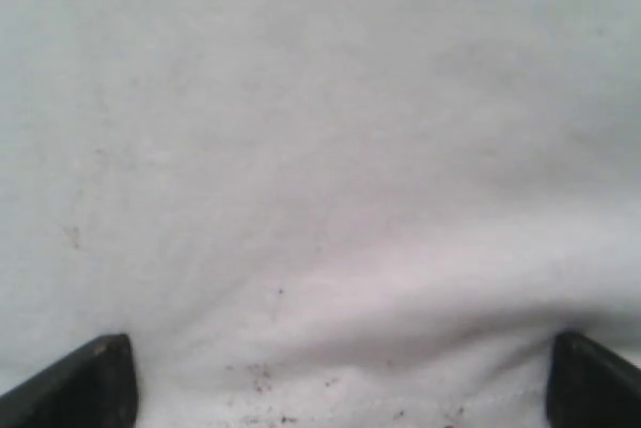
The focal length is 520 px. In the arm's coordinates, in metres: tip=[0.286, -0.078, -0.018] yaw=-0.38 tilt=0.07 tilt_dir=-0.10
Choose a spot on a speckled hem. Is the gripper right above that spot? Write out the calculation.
Speckled hem: at (342, 418)
Going straight down, the gripper lands at: (347, 373)
Error right in the picture: about -0.001 m
Error up in the picture: about -0.009 m
Picture right, in the arm's axes = (cos(yaw), sin(yaw)) = (cos(-0.38), sin(-0.38)) = (0.929, -0.371)
Picture up, in the arm's axes = (-sin(yaw), cos(yaw)) = (0.371, 0.929)
Move = error right * picture right + error up * picture up = -0.001 * (0.929, -0.371) + (-0.009) * (0.371, 0.929) = (-0.004, -0.008) m
New position = tip + move = (0.286, -0.078) + (-0.004, -0.008) = (0.282, -0.086) m
Distance to move = sqrt((-0.004)^2 + (-0.008)^2) = 0.009 m
Lined up (within 0.02 m)? 0.009 < 0.02, so yes
